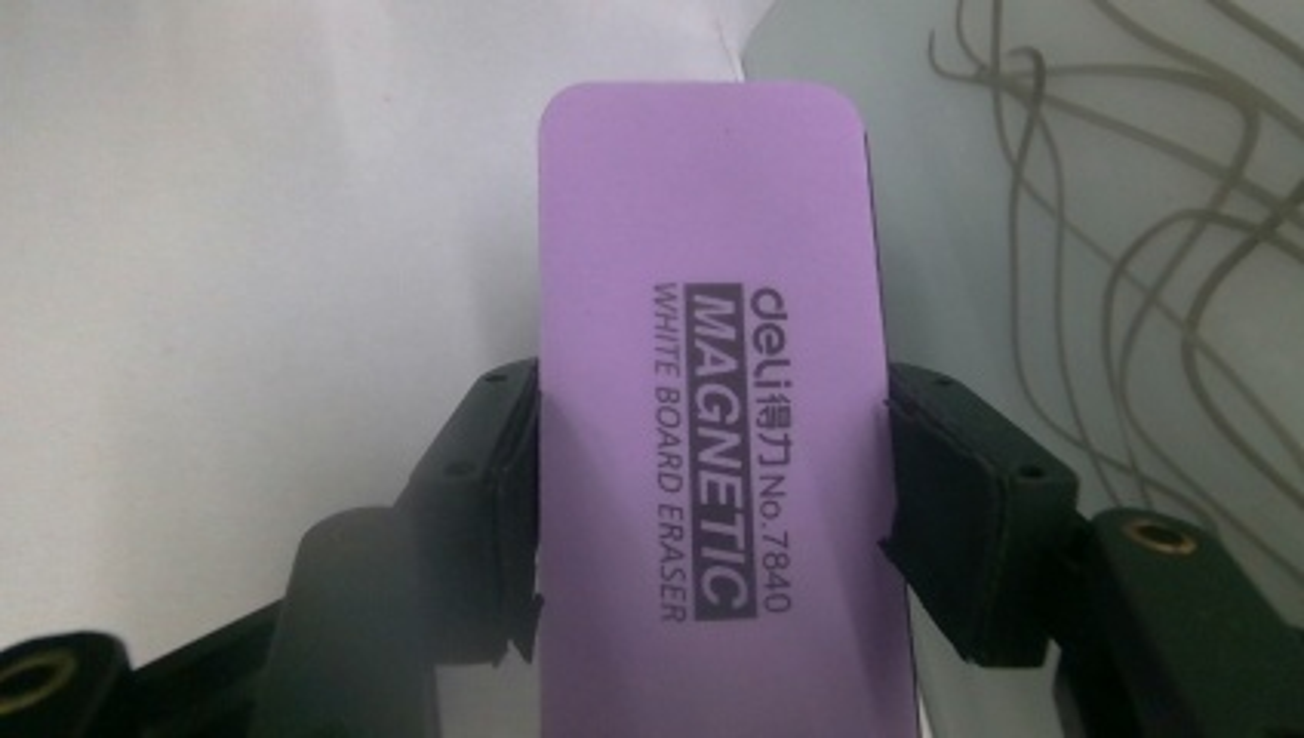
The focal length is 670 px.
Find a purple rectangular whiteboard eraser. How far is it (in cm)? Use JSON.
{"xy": [727, 628], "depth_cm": 7.6}
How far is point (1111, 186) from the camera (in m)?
0.104
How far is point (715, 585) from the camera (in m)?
0.076
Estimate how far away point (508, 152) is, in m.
0.168
